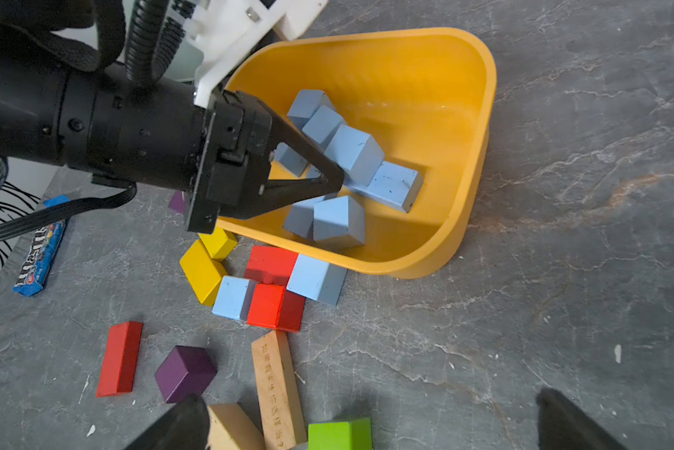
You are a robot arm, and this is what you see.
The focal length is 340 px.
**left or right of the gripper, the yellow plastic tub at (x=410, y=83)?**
right

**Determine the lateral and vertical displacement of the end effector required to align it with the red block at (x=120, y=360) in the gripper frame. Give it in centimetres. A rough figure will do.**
24 centimetres left; 17 centimetres down

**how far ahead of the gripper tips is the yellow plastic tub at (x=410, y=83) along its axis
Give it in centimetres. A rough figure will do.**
23 centimetres

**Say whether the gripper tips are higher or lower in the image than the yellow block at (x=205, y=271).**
lower

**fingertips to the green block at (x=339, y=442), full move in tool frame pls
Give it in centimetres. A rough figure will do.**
2 centimetres left; 11 centimetres down; 6 centimetres forward

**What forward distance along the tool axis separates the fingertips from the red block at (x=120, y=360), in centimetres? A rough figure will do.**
16 centimetres

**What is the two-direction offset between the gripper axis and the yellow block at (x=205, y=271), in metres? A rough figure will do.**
0.16 metres left; 0.10 metres down

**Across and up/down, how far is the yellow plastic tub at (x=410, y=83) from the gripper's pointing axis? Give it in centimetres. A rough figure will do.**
3 centimetres right; 5 centimetres up

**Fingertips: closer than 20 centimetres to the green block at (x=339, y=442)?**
yes

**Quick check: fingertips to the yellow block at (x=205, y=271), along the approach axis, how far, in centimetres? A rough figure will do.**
20 centimetres

